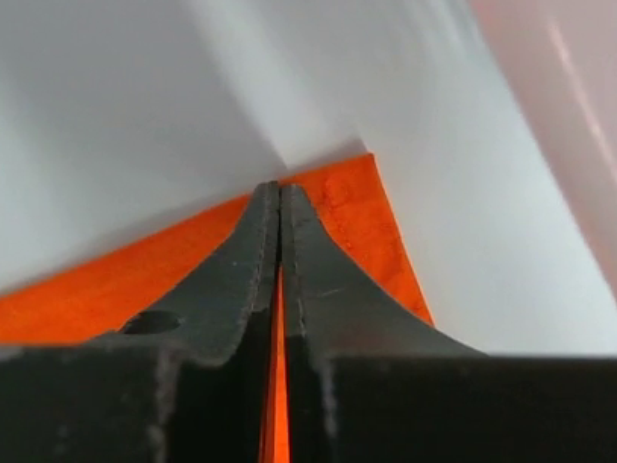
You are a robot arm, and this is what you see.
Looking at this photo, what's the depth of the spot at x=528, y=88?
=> The depth is 17.1 cm.
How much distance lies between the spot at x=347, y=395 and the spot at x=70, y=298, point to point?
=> They're about 14.2 cm apart.
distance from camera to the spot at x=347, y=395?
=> Close to 4.0 cm.
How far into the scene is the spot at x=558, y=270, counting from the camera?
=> The camera is 18.4 cm from the spot at x=558, y=270.
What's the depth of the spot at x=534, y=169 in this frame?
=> I'd estimate 17.5 cm.
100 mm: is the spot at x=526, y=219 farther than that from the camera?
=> Yes
